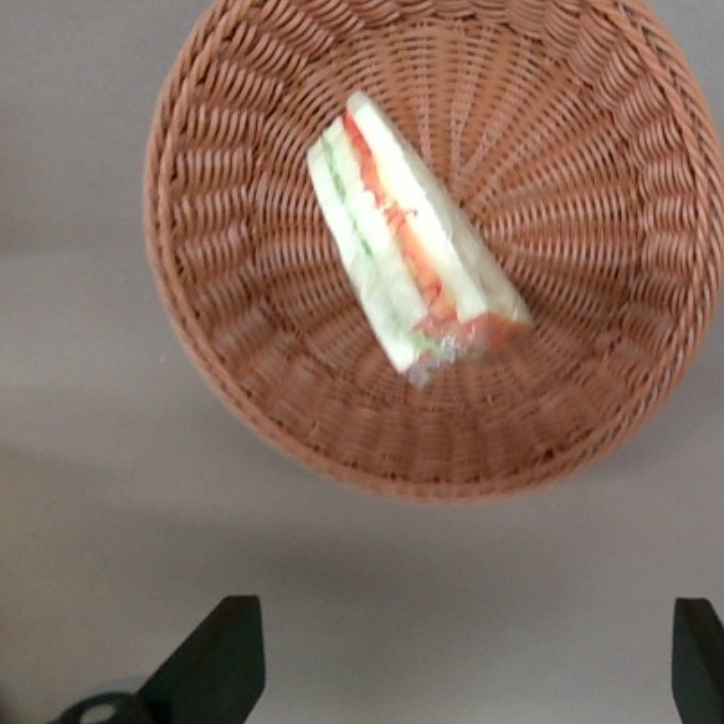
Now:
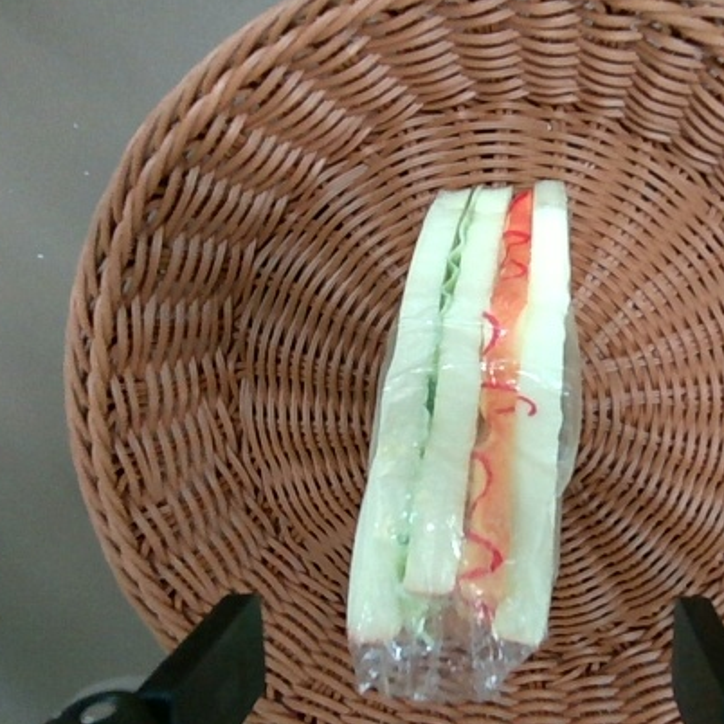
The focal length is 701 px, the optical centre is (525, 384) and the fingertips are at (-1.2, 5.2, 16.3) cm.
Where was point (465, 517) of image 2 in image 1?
[417, 284]
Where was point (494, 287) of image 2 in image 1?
[360, 171]
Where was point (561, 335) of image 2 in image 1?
[405, 166]
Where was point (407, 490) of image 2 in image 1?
[383, 294]
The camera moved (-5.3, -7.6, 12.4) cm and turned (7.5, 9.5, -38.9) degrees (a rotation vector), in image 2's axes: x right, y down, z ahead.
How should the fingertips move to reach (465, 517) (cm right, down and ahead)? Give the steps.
Match in image 1: (417, 284)
Lens distortion: small
With the camera's turn undone = (417, 284) rotated by (-7.5, -9.5, 38.9) degrees = (365, 284)
Parallax in y = 284 − 517 = -233 px
Pixels from centre = 284 − 384 = -100 px
Depth = (focal length × move down − pixels from centre × move ahead) ÷ parallax = (701 × (-7.6) − (-100) × 12.4) ÷ (-233) = (-5327.6 − (-1240)) ÷ (-233) = -4087.6 ÷ (-233) = 17.5 cm
Right of the camera = (x − centre x) × depth ÷ focal length = (465 − 525) × 17.5 ÷ 701 = -1.5 cm
Down from the camera = (y − centre y) × depth ÷ focal length = (517 − 384) × 17.5 ÷ 701 = 3.3 cm
Offset = (right, down, depth) − fingertips = (-1.5, 3.3, 17.5) − (-1.2, 5.2, 16.3) = (-0.3, -1.9, 1.2) cm
Is that point where the fingertips would close? no
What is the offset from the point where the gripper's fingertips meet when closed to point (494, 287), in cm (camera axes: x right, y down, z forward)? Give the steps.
Match in image 1: (360, 171)
Lens distortion: small
With the camera's turn undone = (360, 171) rotated by (-7.5, -9.5, 38.9) degrees = (393, 163)
Parallax in y = 163 − 287 = -124 px
Pixels from centre = 163 − 384 = -221 px
Depth = (focal length × move down − pixels from centre × move ahead) ÷ parallax = (701 × (-7.6) − (-221) × 12.4) ÷ (-124) = (-5327.6 − (-2740.4)) ÷ (-124) = -2587.2 ÷ (-124) = 20.9 cm
Right of the camera = (x − centre x) × depth ÷ focal length = (494 − 525) × 20.9 ÷ 701 = -0.9 cm
Down from the camera = (y − centre y) × depth ÷ focal length = (287 − 384) × 20.9 ÷ 701 = -2.9 cm
Offset = (right, down, depth) − fingertips = (-0.9, -2.9, 20.9) − (-1.2, 5.2, 16.3) = (0.3, -8.1, 4.6) cm
Is that point where the fingertips would close? no
